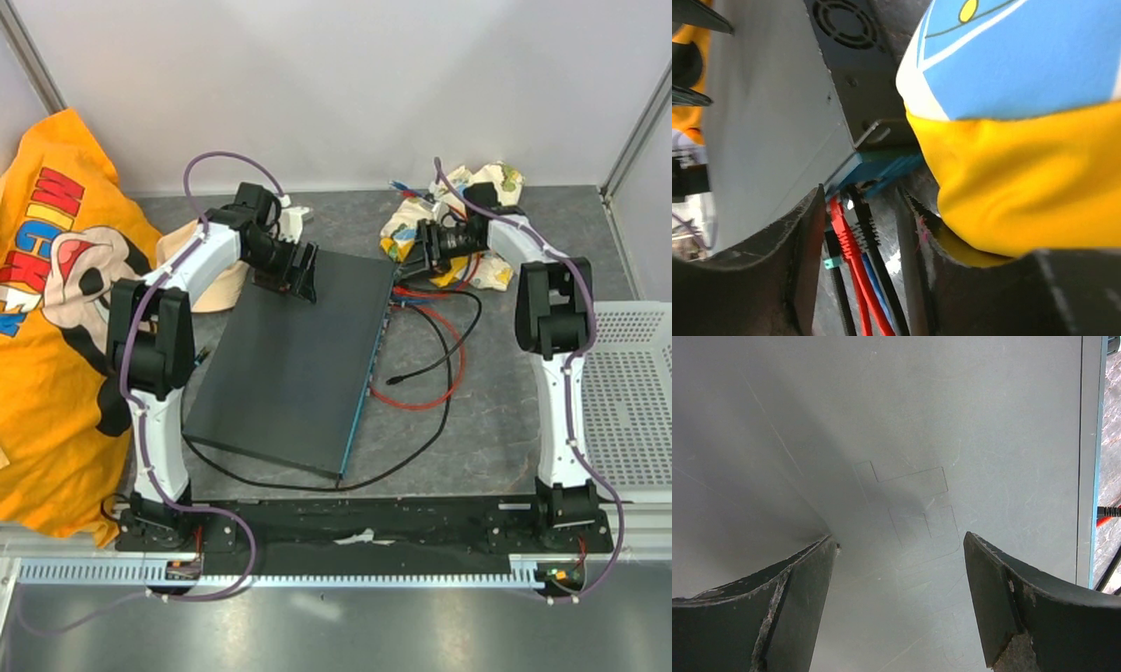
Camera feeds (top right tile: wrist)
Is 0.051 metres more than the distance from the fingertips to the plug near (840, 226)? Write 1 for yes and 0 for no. 1
